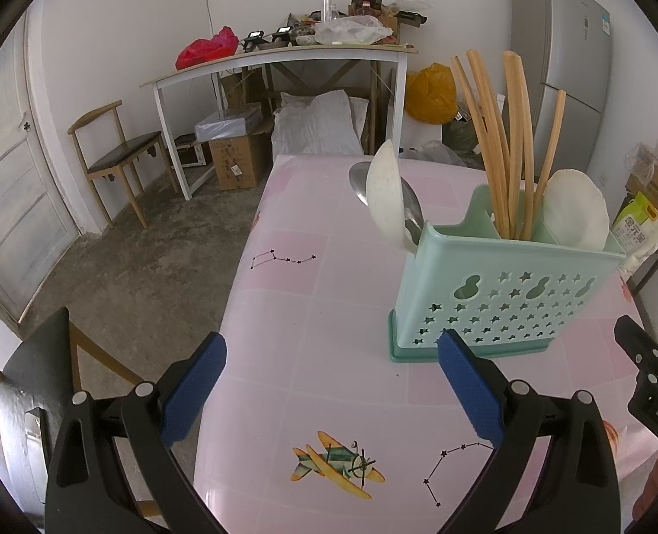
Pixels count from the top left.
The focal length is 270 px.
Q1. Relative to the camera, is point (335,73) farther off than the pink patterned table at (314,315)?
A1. Yes

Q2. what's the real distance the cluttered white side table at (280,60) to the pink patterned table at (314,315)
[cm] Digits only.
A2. 92.1

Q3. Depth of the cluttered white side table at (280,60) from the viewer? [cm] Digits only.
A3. 72.2

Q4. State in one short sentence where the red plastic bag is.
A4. The red plastic bag is on top of the white table at the back of the room.

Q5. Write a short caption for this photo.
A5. Robot grippers at a pink table with a utensil holder

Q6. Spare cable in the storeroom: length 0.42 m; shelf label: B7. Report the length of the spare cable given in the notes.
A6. The spare cable is 0.42 m long.

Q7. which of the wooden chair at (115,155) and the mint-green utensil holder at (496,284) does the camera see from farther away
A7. wooden chair

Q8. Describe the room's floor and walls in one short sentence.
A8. The room has a bare grey floor and plain white walls.

